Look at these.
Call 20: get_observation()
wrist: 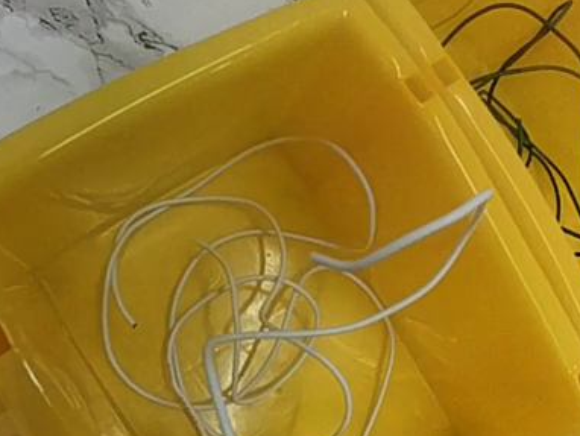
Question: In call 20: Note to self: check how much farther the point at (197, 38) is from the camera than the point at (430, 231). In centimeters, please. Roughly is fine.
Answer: 6

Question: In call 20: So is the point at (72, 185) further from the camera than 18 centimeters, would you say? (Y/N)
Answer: N.

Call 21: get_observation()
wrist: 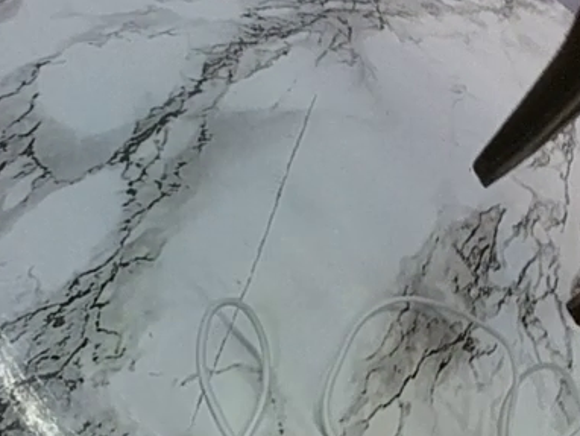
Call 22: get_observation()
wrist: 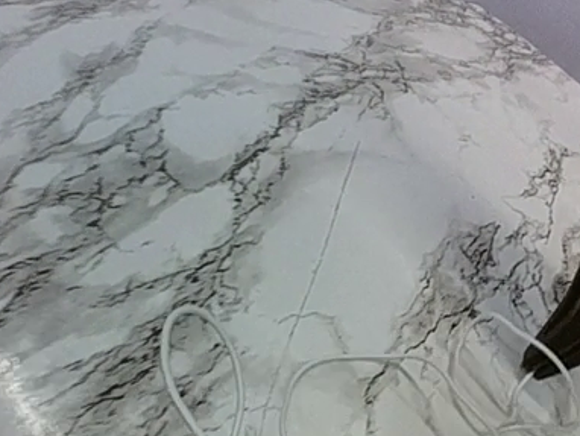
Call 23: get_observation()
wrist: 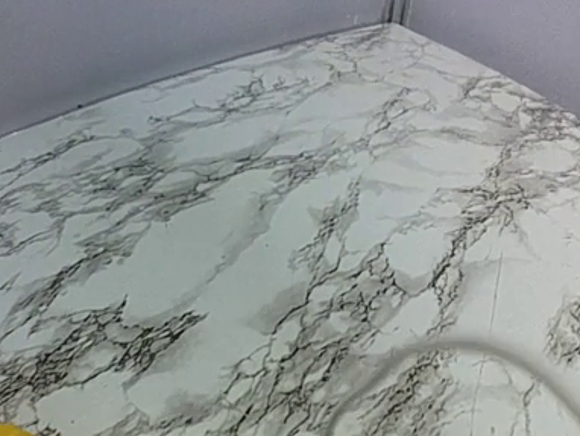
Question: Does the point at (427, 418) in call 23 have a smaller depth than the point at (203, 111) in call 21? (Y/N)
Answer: N.

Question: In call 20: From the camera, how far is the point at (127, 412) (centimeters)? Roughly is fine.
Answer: 15

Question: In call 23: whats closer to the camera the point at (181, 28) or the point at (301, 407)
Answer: point at (301, 407)

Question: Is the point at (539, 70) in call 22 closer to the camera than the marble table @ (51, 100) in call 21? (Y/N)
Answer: N.

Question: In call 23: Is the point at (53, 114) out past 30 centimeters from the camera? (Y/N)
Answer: Y.

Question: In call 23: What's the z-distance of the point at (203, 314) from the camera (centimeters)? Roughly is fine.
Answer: 33

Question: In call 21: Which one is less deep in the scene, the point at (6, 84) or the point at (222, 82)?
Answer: point at (6, 84)

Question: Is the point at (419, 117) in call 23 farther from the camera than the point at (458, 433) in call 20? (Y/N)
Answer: Y.

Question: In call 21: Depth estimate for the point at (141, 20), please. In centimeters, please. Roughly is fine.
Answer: 19

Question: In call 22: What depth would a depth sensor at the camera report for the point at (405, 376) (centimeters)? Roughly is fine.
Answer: 19

